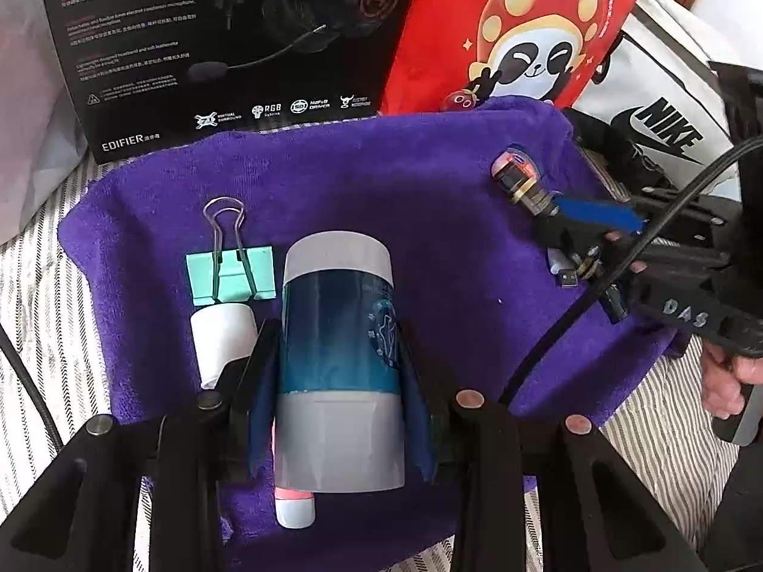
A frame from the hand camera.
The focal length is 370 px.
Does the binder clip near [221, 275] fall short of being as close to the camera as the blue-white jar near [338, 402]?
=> yes
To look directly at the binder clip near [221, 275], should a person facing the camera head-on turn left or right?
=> right
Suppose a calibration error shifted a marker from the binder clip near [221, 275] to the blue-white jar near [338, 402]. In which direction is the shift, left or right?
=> right
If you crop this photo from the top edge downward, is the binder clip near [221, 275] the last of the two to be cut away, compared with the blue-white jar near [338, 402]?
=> no
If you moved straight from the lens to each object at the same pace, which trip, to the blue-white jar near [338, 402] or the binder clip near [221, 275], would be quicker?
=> the blue-white jar
